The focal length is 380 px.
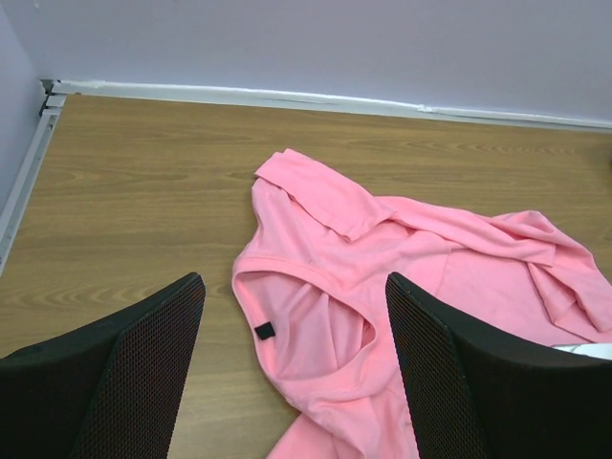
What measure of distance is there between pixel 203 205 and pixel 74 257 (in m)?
0.15

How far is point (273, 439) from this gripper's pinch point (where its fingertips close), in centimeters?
26.4

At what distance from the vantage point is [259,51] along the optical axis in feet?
1.82

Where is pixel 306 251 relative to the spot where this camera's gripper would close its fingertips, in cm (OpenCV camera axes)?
(0.3, 0.5, 30.7)

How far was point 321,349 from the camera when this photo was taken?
397 millimetres

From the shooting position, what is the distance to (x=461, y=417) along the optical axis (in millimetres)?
77

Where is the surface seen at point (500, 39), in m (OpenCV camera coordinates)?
(0.298, -0.304, 0.576)

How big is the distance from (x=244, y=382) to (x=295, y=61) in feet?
1.52

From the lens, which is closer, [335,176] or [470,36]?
[335,176]

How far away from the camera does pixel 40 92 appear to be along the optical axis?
55.1 centimetres

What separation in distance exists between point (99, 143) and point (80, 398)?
50.8cm

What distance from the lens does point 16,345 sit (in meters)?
0.35

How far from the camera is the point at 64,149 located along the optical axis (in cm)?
47.9

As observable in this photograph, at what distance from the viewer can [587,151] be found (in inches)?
26.85

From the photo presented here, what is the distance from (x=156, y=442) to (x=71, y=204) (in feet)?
1.38

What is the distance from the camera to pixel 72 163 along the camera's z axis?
470mm

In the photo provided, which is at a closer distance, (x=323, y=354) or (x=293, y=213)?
(x=323, y=354)

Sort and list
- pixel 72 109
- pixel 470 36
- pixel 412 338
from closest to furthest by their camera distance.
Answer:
1. pixel 412 338
2. pixel 72 109
3. pixel 470 36

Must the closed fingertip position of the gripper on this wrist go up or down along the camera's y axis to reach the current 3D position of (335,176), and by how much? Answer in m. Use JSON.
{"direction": "up", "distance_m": 0.098}

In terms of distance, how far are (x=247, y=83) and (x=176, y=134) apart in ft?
0.50

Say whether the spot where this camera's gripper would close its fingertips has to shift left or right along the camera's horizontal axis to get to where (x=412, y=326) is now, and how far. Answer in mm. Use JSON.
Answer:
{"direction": "right", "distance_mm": 37}

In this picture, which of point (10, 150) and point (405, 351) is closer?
point (405, 351)

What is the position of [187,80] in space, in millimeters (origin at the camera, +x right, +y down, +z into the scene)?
(-189, -241, 581)

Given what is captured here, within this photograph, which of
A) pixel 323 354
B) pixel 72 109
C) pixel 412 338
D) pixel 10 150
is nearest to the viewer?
pixel 412 338

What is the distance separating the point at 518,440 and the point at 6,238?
50.9cm

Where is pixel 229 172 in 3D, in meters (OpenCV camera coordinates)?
(-0.107, -0.084, 0.505)

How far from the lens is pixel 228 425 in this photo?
0.34m
